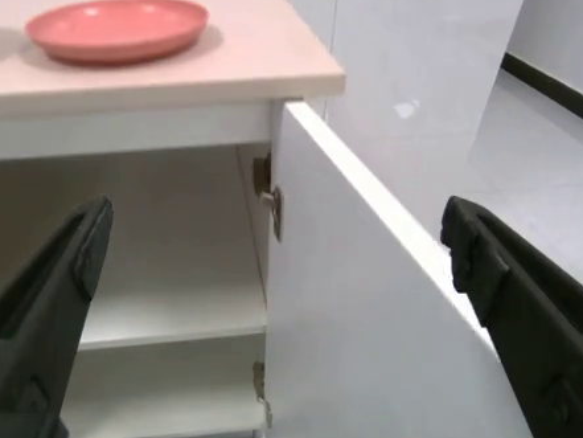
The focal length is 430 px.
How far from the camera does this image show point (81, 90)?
0.316m

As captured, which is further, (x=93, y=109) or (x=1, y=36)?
(x=1, y=36)

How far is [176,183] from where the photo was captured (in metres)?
0.796

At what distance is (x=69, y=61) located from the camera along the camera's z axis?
36.0 cm

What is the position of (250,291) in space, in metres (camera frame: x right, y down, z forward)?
(-0.063, 0.108, 0.631)

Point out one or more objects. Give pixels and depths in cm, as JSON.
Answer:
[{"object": "plate", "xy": [116, 27], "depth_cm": 43.3}]

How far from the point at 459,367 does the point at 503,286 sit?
4.94 inches

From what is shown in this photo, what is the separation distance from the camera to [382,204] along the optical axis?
26.7cm

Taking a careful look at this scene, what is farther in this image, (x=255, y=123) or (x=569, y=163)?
(x=569, y=163)

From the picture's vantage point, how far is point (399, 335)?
0.257 meters

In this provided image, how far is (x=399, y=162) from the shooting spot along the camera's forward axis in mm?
1196

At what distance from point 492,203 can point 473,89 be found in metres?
0.497

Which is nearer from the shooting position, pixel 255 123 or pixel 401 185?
pixel 255 123

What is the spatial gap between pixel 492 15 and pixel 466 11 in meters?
0.065

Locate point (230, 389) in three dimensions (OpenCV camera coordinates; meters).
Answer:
(-0.116, 0.322, 0.799)

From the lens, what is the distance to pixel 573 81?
1.932 meters

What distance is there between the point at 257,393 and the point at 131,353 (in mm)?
260

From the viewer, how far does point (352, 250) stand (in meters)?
0.295
